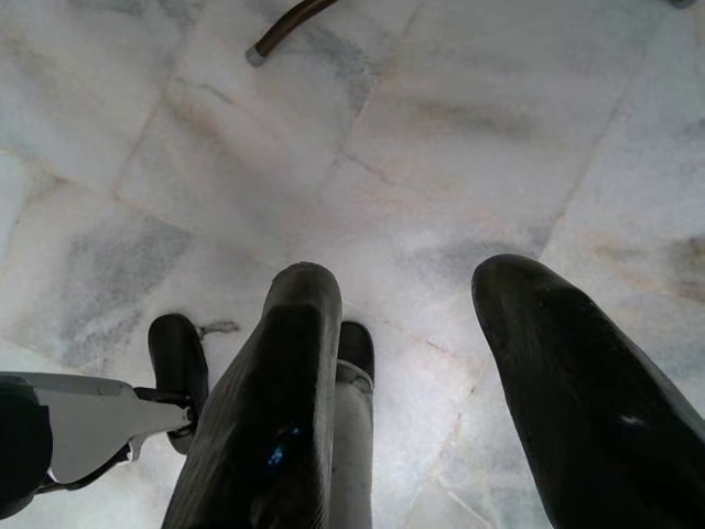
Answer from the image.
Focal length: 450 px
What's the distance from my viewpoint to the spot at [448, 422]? 62.4 cm
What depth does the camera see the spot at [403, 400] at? 62.8 cm
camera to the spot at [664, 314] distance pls 63.1 cm
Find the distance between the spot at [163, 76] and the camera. 67.3 cm
